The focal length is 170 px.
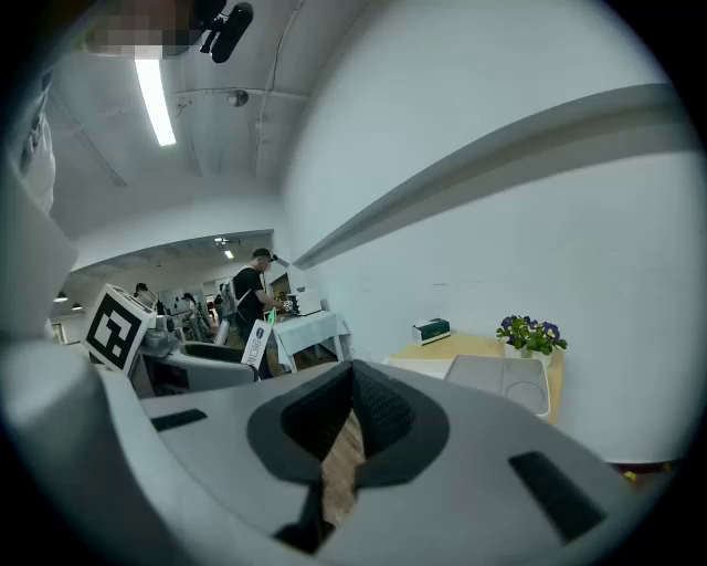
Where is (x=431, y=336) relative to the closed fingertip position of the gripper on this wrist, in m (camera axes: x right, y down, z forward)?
(0.352, 0.198, 0.579)

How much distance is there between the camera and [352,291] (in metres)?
1.45

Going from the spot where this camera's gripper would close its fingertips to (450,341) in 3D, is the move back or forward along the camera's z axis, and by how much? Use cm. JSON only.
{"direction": "forward", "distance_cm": 55.1}

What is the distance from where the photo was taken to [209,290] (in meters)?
3.43

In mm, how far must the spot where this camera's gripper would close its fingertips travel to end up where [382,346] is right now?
1235

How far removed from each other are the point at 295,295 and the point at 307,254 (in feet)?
1.71

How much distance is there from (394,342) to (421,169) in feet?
3.38

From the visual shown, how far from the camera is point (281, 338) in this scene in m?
1.27

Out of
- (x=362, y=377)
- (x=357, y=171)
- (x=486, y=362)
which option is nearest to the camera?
(x=362, y=377)

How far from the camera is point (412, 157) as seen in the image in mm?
579

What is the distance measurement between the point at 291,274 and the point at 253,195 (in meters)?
1.47

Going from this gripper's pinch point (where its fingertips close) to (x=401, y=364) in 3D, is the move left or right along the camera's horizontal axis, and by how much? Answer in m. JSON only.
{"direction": "right", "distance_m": 0.171}

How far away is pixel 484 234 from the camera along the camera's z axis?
1.845ft

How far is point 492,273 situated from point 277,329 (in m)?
1.52

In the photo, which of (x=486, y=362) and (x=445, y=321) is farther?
(x=445, y=321)

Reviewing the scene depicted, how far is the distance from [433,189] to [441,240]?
249mm

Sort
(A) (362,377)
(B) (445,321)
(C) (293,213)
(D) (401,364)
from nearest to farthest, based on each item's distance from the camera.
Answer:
(A) (362,377) < (D) (401,364) < (B) (445,321) < (C) (293,213)

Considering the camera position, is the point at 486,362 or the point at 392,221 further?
the point at 392,221

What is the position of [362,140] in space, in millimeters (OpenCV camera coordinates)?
(50, -790, 783)

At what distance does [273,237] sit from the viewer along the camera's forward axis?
2550 millimetres

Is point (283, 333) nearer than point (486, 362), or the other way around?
point (486, 362)

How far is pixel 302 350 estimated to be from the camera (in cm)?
244.6

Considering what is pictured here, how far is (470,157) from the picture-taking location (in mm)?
476

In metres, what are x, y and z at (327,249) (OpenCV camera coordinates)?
(-0.278, -0.326, 1.714)

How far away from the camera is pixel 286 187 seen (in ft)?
7.04

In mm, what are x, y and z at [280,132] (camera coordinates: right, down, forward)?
(-951, -1906, 1618)

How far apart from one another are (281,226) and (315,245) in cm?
131.7
